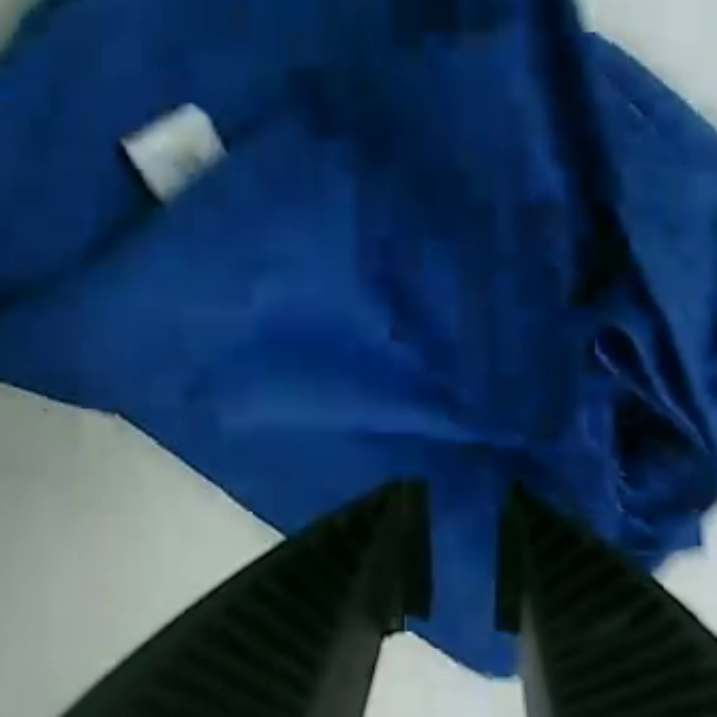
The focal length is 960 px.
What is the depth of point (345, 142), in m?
0.20
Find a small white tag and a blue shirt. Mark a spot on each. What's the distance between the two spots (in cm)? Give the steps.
Small white tag: pixel (174, 150), depth ≈ 20.0 cm
Blue shirt: pixel (354, 247), depth ≈ 20.3 cm
Difference in the image plane ≈ 4.1 cm
Depth difference = 20.3 - 20.0 = 0.3 cm
Distance = √(difference in the image plane² + depth difference²) = √(4.1² + 0.3²) = 4.1 cm
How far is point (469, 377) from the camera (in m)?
0.21
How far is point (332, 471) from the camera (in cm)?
20.9
